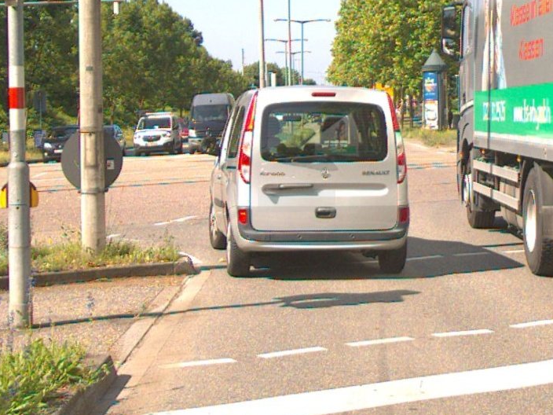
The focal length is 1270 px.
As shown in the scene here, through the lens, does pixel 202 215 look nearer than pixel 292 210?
No

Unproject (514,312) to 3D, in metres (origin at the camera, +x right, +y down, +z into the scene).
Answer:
(1.87, 0.79, 9.97)

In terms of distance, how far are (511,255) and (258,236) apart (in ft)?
11.8

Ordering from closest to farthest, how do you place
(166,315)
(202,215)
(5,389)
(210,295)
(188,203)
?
1. (5,389)
2. (166,315)
3. (210,295)
4. (202,215)
5. (188,203)

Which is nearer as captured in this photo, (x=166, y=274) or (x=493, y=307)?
(x=493, y=307)

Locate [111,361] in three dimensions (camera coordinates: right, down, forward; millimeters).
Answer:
(-953, 847, 7515)

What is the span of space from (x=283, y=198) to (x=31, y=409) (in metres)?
6.11

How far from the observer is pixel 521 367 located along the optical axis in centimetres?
777

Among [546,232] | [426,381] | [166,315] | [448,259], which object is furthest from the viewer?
[448,259]

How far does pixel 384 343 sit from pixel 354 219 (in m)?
3.16

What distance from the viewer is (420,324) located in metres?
9.31

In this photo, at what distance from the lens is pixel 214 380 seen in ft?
24.7

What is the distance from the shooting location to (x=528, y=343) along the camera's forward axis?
338 inches

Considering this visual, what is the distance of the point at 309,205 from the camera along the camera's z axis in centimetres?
1182

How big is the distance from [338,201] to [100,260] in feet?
7.89

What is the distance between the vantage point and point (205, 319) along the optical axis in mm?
9751

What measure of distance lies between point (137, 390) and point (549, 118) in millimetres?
4212

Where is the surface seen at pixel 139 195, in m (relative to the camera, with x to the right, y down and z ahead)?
(-2.71, -0.23, 25.42)

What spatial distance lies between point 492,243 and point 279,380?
319 inches

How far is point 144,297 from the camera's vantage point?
36.2ft

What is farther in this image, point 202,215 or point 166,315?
point 202,215

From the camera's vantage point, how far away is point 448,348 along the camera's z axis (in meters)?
8.53

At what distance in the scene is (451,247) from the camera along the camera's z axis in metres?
14.8
